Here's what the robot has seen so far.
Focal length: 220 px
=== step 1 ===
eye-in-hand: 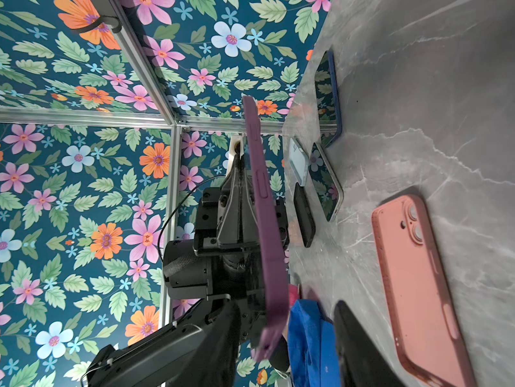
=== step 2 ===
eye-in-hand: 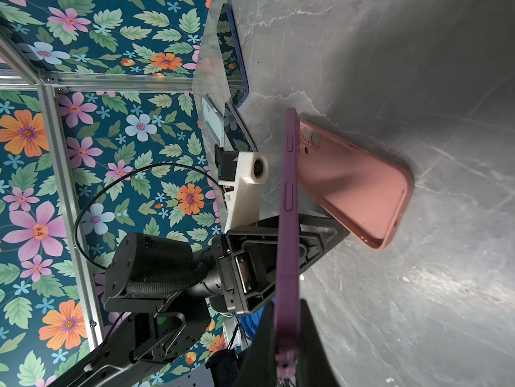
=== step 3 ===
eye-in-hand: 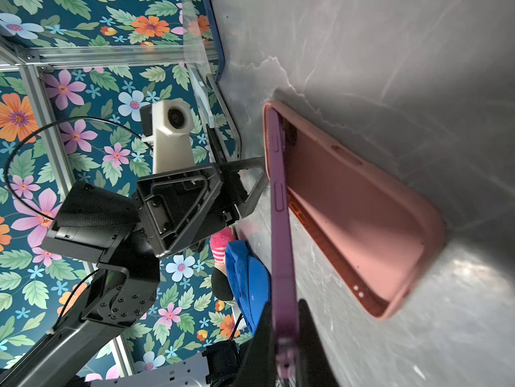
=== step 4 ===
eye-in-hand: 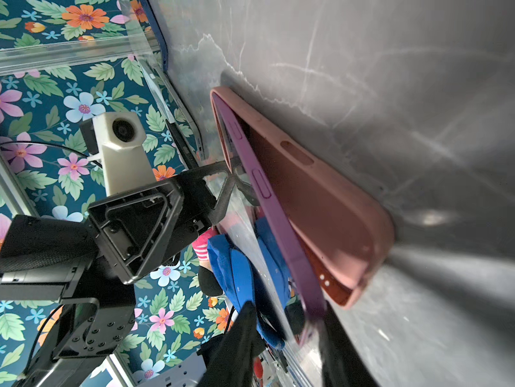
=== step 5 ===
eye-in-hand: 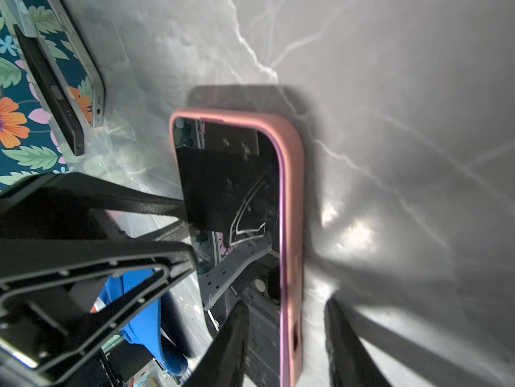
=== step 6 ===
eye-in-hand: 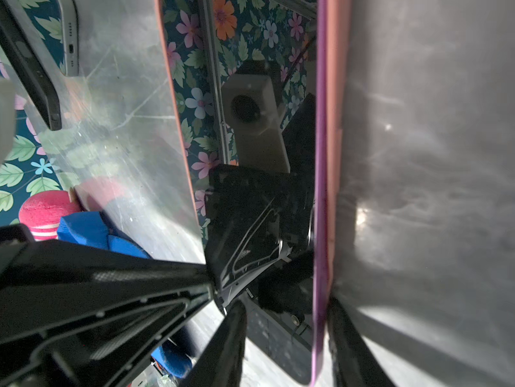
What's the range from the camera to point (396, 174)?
6.0 centimetres.

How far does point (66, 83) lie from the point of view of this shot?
22.9 centimetres.

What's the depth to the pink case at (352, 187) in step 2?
19.7 centimetres.

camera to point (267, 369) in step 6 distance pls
16.1 centimetres.

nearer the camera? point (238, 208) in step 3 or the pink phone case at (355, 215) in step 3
The pink phone case at (355, 215) in step 3.

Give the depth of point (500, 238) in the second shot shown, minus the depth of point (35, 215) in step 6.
-28.1 centimetres.

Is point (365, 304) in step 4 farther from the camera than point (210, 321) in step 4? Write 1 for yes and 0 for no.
0

